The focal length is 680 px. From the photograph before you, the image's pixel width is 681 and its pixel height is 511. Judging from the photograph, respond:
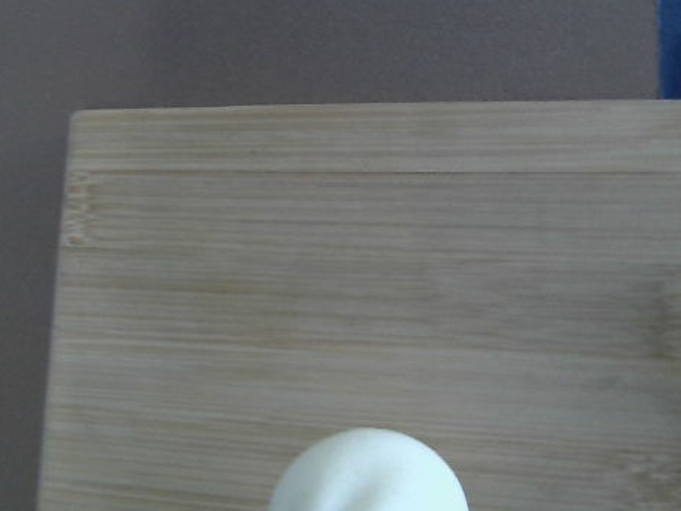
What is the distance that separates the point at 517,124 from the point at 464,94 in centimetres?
2.4

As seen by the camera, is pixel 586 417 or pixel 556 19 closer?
pixel 586 417

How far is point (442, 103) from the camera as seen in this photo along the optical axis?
186 mm

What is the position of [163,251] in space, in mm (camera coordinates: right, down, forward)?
(-50, -1, 191)

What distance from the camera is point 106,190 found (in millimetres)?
196

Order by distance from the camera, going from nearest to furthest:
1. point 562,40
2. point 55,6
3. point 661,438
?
point 661,438 → point 562,40 → point 55,6

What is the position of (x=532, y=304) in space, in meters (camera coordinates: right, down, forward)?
(0.048, 0.012, 0.176)

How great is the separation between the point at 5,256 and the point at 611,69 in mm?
194

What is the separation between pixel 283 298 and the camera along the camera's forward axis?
0.18 metres

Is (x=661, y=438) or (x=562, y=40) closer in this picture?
(x=661, y=438)

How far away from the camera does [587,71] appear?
0.642ft

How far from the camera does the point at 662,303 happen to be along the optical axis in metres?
0.17

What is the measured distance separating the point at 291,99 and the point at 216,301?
0.07 m

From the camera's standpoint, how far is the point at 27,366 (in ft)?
0.69

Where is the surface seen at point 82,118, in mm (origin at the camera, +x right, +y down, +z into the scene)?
(-78, -42, 200)

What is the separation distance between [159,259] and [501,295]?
9.4 centimetres

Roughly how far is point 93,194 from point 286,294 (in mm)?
66

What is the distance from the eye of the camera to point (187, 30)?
0.21 meters

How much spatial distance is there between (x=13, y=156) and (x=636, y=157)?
188 millimetres

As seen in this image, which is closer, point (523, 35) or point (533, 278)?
point (533, 278)

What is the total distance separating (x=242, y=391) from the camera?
0.603 feet

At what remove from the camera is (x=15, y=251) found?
214 mm

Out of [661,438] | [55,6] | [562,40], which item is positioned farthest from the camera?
[55,6]
